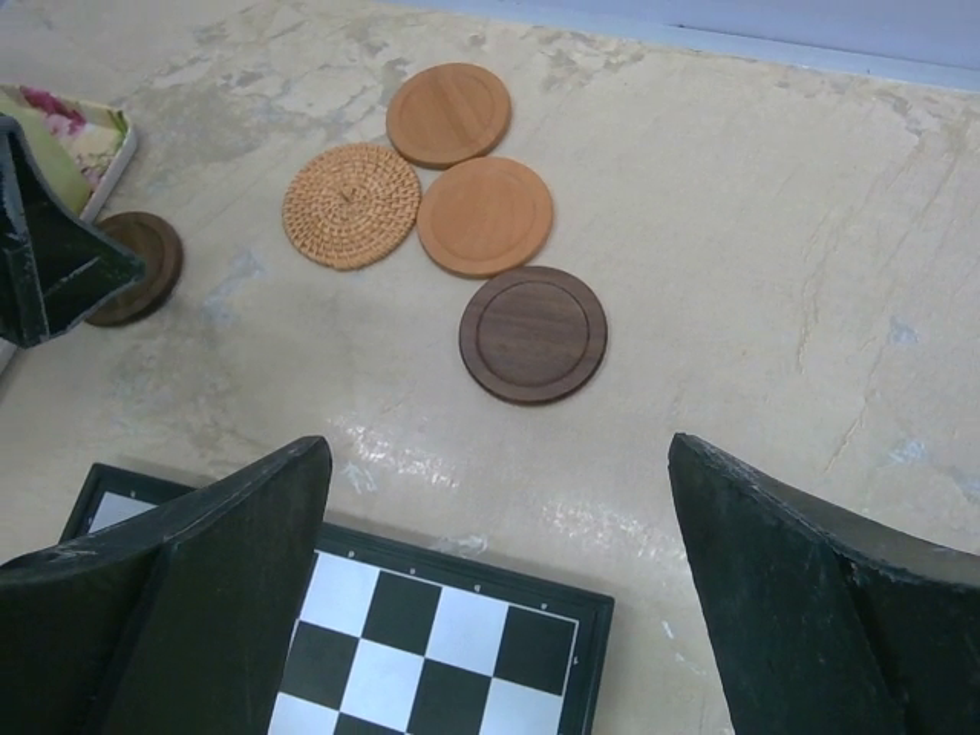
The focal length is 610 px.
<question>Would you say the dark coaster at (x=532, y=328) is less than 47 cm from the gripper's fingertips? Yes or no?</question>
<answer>Yes</answer>
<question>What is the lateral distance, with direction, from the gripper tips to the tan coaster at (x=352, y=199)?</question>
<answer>Left: 10.2 cm</answer>
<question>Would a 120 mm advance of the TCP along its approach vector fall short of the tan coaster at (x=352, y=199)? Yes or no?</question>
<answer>Yes</answer>
